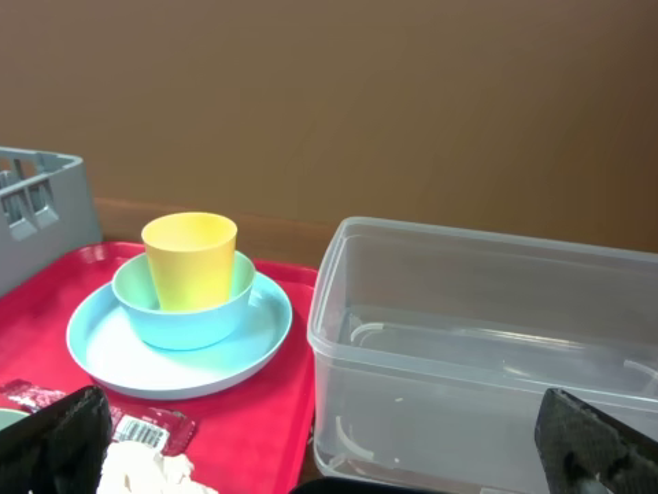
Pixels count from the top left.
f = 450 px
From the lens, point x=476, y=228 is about 0.600 meters away.
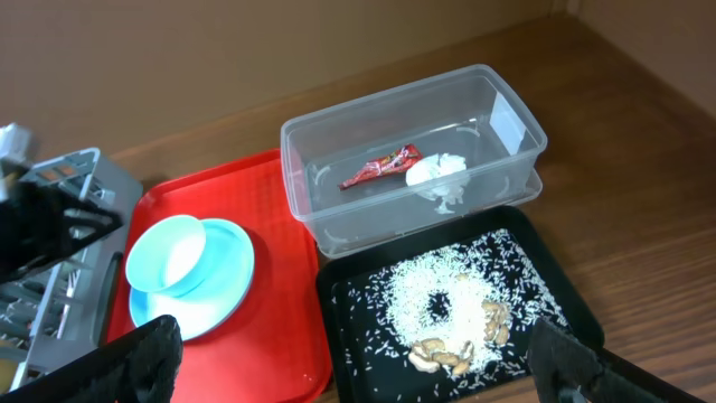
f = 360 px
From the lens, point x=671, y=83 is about 0.560 meters away.
